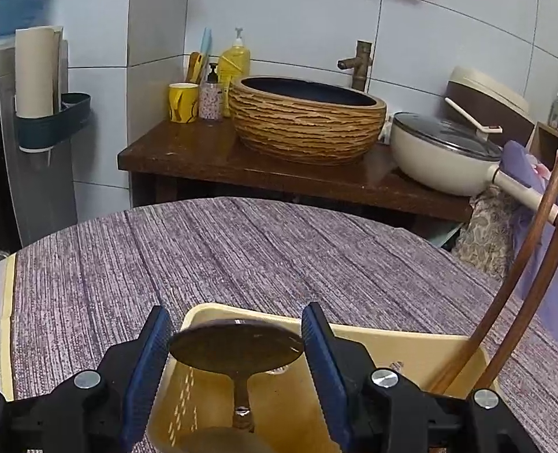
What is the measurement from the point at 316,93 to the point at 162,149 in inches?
18.32

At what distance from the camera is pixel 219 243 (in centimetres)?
45.8

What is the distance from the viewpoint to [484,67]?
3.152 feet

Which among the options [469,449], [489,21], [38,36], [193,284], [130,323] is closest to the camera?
[469,449]

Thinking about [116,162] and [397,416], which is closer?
[397,416]

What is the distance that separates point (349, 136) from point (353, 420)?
2.280ft

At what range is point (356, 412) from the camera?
0.071 m

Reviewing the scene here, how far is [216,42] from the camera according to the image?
0.979 m

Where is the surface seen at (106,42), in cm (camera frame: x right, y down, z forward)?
(-36.3, -40.1, 62.6)

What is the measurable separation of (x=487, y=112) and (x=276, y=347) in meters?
0.953

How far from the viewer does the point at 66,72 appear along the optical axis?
0.653 m

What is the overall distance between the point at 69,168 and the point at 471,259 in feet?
3.285

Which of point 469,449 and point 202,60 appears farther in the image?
point 202,60

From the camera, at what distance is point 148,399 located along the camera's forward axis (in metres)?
0.081

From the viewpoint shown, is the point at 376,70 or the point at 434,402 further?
the point at 376,70

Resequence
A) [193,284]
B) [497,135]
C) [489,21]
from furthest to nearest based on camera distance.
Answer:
[489,21] > [497,135] > [193,284]

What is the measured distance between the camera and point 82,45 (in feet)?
2.049

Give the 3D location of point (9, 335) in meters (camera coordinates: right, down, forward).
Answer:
(-0.254, 0.108, 0.255)

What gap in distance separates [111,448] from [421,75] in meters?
1.188

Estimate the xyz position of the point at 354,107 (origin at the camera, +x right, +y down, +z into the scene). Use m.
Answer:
(0.157, -0.237, 0.676)

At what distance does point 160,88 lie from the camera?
0.866m

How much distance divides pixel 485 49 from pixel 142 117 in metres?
1.093

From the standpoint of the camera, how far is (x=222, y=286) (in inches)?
15.26
